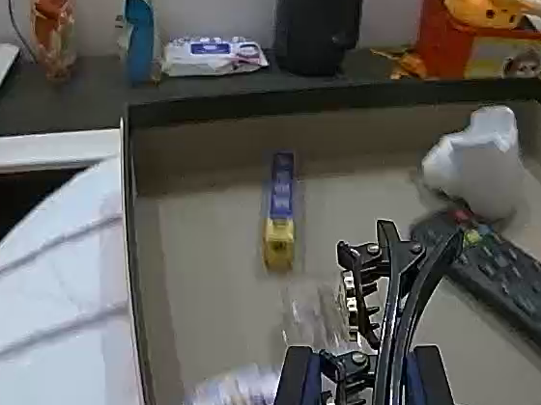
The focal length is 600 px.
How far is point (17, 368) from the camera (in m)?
0.235
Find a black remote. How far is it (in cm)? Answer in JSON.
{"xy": [539, 302], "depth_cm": 28.8}
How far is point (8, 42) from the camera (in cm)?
102.6
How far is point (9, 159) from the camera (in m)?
0.823
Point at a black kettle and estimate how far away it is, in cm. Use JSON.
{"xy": [319, 6], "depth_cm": 100.5}
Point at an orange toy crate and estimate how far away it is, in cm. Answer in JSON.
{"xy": [453, 49], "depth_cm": 104.1}
